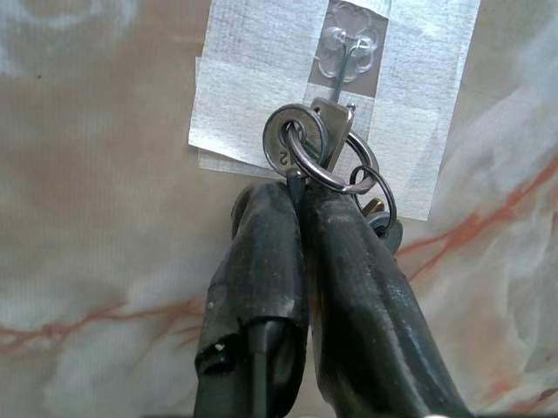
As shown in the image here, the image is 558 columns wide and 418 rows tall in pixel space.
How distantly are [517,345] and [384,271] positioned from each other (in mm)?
175

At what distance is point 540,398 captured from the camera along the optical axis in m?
0.203

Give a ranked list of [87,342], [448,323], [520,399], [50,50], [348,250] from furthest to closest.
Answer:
[520,399], [448,323], [87,342], [50,50], [348,250]

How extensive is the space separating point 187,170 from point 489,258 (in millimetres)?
138

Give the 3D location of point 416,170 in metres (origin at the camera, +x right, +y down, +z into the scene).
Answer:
(0.053, -0.012, 0.130)

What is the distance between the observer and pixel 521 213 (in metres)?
0.153

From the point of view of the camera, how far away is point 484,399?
19.1cm

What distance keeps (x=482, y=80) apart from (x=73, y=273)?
15.7cm

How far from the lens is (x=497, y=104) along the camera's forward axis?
131 millimetres

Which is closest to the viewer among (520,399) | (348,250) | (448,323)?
(348,250)

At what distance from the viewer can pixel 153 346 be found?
13.1 cm

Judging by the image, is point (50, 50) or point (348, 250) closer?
point (348, 250)

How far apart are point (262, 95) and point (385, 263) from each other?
0.224 feet

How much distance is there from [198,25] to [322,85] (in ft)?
0.134

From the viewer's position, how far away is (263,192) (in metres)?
0.099

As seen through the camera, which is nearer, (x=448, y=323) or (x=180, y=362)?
(x=180, y=362)

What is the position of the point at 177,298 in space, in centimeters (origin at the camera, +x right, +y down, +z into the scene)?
(-3.5, 3.4, 12.7)

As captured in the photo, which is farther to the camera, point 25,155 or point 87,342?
point 87,342

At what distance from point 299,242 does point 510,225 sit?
13.0cm

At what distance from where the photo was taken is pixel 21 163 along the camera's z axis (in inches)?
4.01

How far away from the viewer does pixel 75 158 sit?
105mm

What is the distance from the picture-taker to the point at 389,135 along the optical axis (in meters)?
0.122

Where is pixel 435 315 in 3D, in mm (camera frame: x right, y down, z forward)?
(75, 52, 161)
